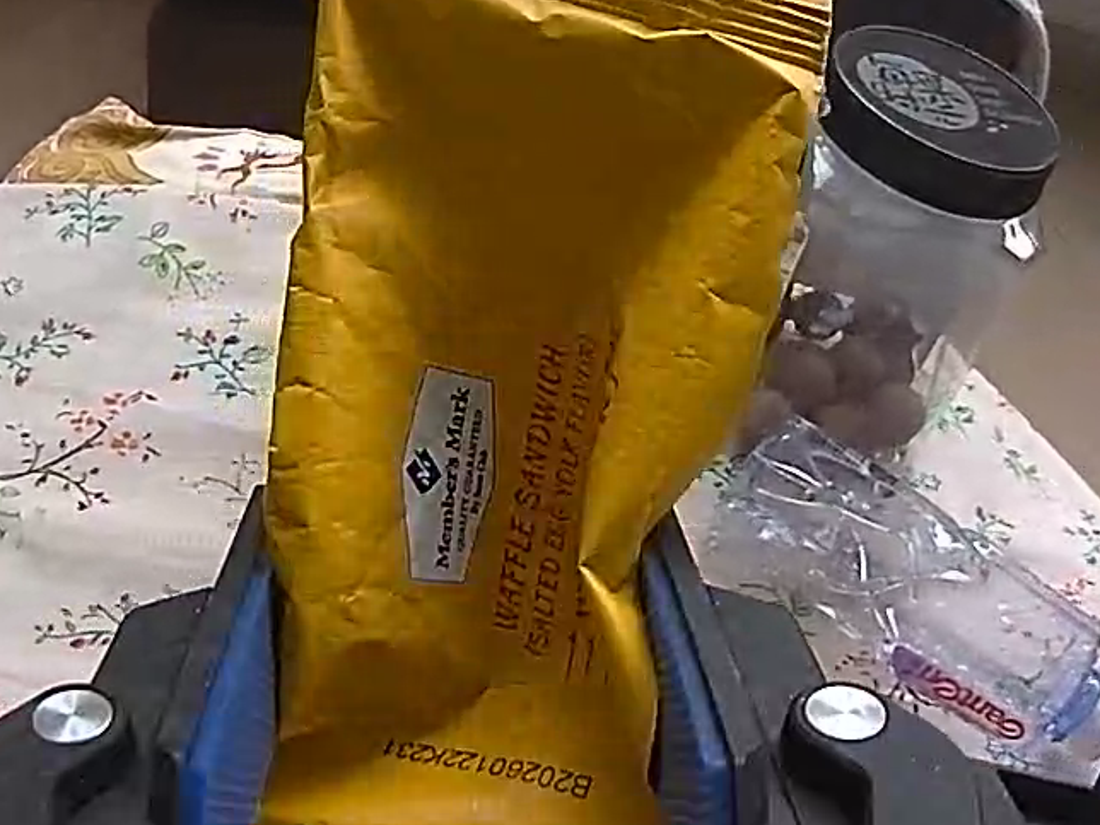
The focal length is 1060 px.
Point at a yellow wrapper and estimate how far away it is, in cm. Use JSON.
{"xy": [561, 120], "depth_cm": 11.3}
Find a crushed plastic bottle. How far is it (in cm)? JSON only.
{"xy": [817, 528], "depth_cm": 35.2}
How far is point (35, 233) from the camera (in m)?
0.447
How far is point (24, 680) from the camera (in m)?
0.304
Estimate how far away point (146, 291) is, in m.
0.431
